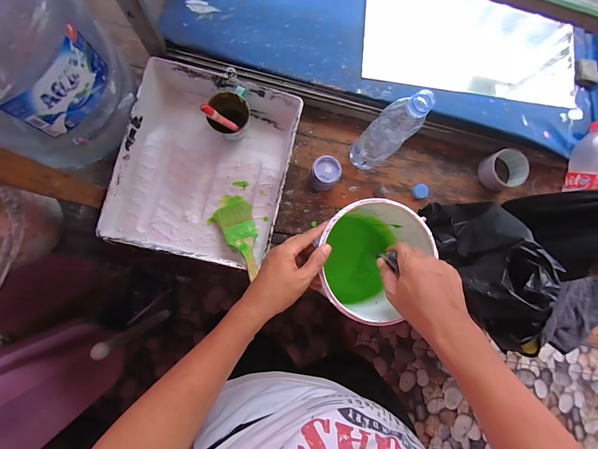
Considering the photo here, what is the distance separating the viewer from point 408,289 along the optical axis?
1.150 feet

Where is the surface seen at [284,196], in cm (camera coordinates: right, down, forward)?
(-3.0, -5.8, 59.9)

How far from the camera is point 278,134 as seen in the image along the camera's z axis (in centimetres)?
59.9

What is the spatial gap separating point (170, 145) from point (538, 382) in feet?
6.234

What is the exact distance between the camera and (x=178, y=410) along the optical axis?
0.310 metres

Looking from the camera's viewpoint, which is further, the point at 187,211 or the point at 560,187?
the point at 560,187

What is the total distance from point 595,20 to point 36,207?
82.4 centimetres

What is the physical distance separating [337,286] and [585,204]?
0.455 metres

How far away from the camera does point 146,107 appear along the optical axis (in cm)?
53.7

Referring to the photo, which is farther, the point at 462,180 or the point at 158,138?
the point at 462,180

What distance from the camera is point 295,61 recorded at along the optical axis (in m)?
0.592

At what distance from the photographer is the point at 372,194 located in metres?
0.630

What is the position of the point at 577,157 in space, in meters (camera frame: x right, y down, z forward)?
(0.604, -0.145, 0.623)

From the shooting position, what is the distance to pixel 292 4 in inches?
24.65

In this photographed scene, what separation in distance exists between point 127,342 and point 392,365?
45.67 inches

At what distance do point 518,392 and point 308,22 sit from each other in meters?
0.714

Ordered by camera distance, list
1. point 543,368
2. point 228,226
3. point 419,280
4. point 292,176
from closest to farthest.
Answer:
point 419,280
point 228,226
point 292,176
point 543,368

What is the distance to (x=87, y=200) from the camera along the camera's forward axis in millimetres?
456

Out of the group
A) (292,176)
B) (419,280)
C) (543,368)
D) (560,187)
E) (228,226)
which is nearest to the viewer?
(419,280)

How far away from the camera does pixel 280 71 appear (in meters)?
0.580

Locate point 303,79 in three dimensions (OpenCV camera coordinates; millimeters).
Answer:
(10, -293, 581)

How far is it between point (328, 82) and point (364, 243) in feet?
1.106
